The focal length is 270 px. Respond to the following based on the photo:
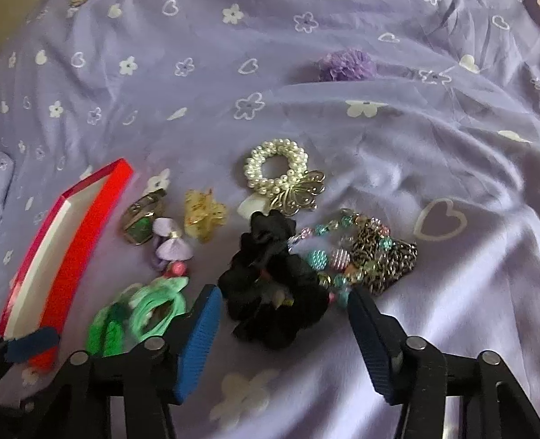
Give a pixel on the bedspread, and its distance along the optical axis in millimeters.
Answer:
(476, 163), 164 millimeters

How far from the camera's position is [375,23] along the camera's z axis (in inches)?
14.22

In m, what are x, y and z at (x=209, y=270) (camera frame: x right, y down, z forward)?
(-0.044, 0.038, 0.195)

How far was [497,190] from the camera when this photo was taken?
14.7 centimetres

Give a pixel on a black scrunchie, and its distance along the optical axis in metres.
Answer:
(273, 292), 0.147 metres

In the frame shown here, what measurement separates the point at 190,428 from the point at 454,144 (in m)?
0.27

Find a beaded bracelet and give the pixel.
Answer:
(348, 252)

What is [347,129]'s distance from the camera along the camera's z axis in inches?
9.08

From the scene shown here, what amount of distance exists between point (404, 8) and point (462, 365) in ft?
1.71

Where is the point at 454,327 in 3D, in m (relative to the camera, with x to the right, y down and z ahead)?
(0.094, 0.055, 0.108)

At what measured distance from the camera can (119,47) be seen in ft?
1.44

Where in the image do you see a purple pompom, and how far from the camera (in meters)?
(346,66), 0.285 meters

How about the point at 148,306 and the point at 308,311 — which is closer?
the point at 308,311

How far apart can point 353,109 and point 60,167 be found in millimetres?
627

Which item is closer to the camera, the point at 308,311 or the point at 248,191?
the point at 308,311

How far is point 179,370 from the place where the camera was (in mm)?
69

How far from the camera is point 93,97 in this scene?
482 mm

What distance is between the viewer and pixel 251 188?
23.7 cm

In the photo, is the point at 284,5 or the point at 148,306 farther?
the point at 284,5

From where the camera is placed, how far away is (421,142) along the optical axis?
0.19 meters

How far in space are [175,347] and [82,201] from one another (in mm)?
428
